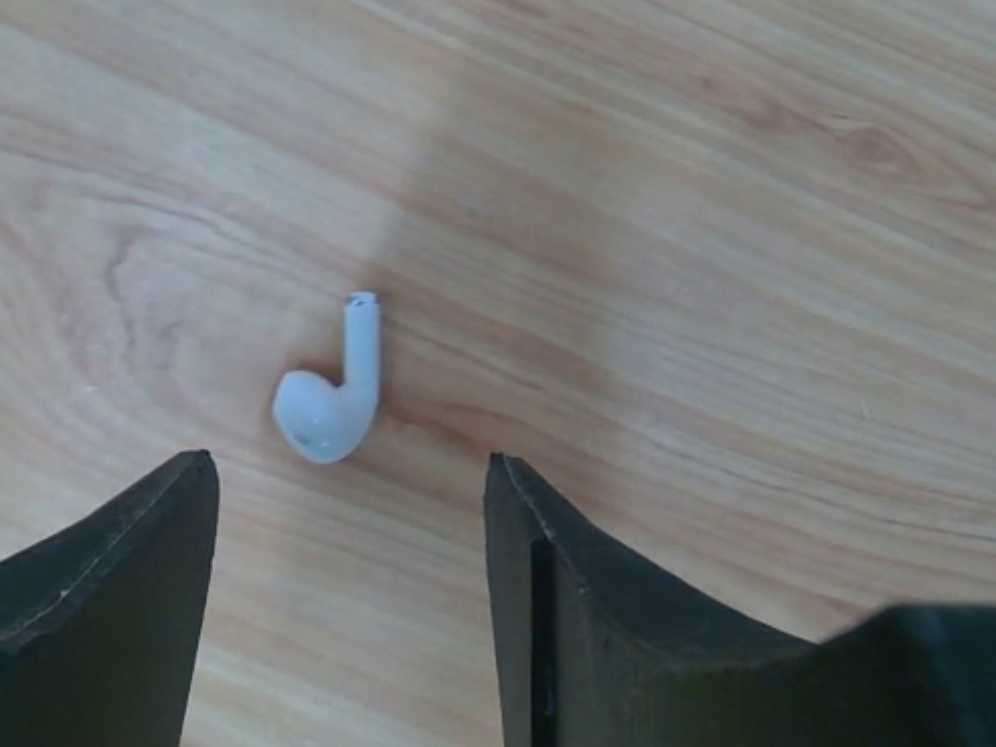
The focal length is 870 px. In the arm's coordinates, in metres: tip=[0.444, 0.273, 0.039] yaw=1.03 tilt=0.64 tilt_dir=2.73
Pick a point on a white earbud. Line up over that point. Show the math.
White earbud: at (326, 413)
Where the gripper would land: (352, 441)
Offset right in the image ≈ -0.004 m
Offset up in the image ≈ 0.005 m
Image right, in the arm's axes = (cos(yaw), sin(yaw)) = (cos(1.03), sin(1.03)) = (0.515, 0.857)
Image up, in the arm's axes = (-sin(yaw), cos(yaw)) = (-0.857, 0.515)
Move = offset right × image right + offset up × image up = -0.004 × (0.515, 0.857) + 0.005 × (-0.857, 0.515) = (-0.006, -0.001) m
Target = tip + move = (0.444, 0.273) + (-0.006, -0.001) = (0.438, 0.272) m
Distance to move = √((-0.006)² + (-0.001)²) = 0.006 m
Lined up to begin with (within 0.02 m)? 0.006 < 0.02, so yes
